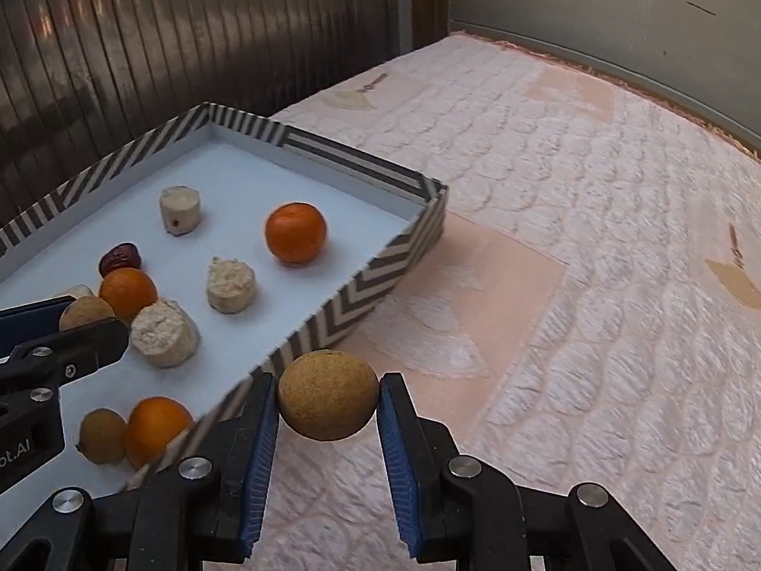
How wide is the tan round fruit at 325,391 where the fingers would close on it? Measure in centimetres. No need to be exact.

3 cm or so.

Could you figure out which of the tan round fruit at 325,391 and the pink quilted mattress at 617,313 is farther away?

The pink quilted mattress is further away.

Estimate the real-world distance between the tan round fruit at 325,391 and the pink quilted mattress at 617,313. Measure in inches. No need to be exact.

Straight line: 7 in.

